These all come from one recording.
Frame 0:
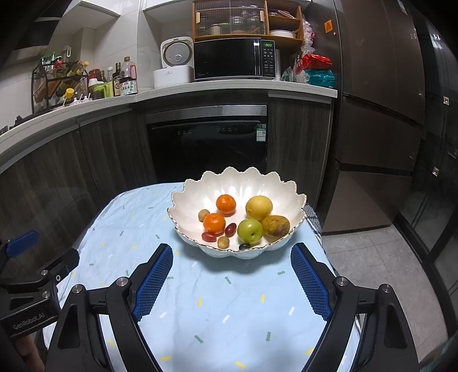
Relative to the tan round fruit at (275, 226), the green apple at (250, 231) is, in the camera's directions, 4.4 centimetres left, 0.9 centimetres down and 0.6 centimetres forward.
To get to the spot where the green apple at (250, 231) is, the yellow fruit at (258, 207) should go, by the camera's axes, 2.1 centimetres left, 4.1 centimetres down and 4.7 centimetres back.
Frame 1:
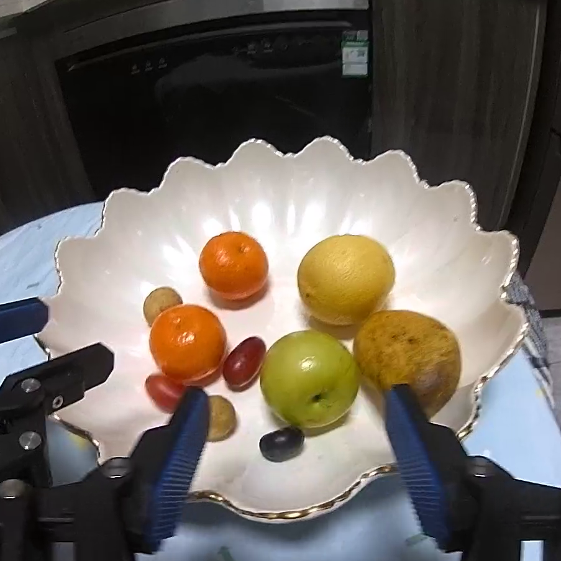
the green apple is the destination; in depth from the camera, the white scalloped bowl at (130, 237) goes closer
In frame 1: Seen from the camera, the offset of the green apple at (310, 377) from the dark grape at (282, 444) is 1.3 centimetres right, 3.3 centimetres up and 0.2 centimetres back.
